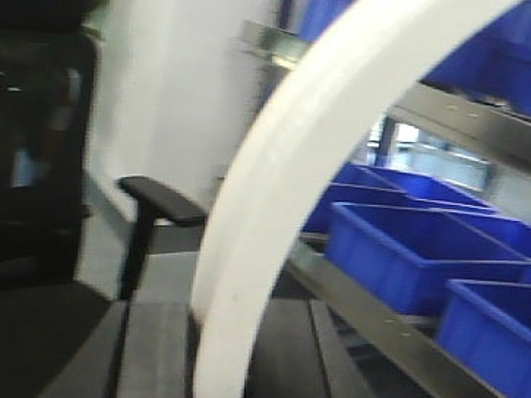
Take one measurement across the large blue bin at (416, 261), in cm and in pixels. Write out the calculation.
Physical size ≈ 48.5 cm
Edge pixels: (326, 252), (522, 272)
Apparent size = √((522 − 326)² + (272 − 252)²) = 197 px
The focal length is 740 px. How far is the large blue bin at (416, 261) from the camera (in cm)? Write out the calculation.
Distance = focal length × physical size / apparent size = 740 × 48.5 / 197 = 182.2 cm
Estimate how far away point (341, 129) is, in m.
0.086
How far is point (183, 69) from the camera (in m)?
2.347
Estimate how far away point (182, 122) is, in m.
2.410
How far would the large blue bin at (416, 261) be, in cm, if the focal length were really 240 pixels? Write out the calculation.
Distance = focal length × physical size / apparent size = 240 × 48.5 / 197 = 59.1 cm
